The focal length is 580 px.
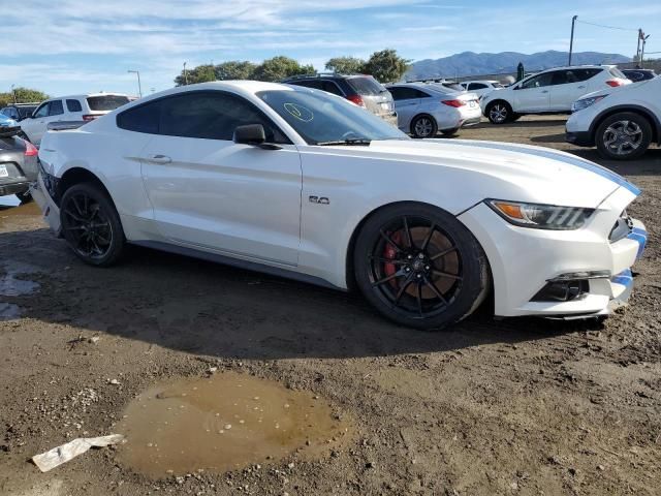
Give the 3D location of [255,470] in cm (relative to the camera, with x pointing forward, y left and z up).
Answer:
(239, 31, -92)

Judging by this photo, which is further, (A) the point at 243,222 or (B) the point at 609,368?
(A) the point at 243,222

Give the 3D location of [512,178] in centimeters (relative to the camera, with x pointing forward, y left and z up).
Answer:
(333, -105, 40)

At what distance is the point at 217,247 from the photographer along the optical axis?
4336 mm

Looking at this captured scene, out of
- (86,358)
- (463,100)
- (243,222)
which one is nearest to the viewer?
(86,358)

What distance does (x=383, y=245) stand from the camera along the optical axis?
369 cm

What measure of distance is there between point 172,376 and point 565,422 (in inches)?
79.8

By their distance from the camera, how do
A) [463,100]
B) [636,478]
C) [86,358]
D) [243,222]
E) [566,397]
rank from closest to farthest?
[636,478] → [566,397] → [86,358] → [243,222] → [463,100]

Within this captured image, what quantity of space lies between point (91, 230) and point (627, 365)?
4276 mm

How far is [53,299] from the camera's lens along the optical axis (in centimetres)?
448

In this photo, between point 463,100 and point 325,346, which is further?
point 463,100

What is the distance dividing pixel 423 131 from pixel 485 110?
18.5 feet

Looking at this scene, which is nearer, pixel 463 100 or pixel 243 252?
pixel 243 252

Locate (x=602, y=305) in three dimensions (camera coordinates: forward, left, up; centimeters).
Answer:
(336, -158, -33)

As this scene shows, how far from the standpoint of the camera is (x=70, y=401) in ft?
9.79

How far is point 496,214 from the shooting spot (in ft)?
10.7

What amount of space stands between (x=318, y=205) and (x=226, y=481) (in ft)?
6.28

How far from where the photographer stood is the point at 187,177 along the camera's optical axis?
436cm

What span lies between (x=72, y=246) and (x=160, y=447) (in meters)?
3.23

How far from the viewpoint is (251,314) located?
4.02m

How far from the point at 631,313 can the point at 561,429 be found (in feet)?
5.21

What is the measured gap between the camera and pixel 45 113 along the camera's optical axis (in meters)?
16.7

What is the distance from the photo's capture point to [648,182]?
7863 millimetres
